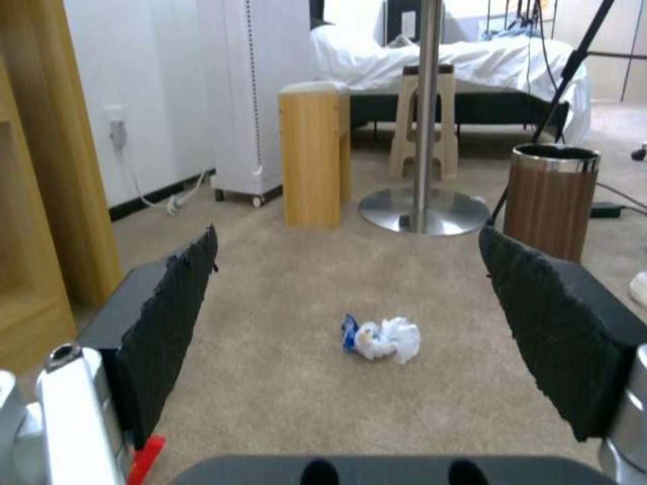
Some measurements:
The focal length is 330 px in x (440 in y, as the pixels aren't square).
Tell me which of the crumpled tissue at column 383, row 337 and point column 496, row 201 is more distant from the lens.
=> point column 496, row 201
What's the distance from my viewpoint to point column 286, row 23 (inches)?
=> 57.0in
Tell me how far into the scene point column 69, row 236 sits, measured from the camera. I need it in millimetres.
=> 774mm
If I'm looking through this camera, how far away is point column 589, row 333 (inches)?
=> 3.0in
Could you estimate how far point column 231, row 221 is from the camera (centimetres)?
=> 133.0cm
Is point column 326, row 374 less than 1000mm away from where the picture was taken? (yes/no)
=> yes
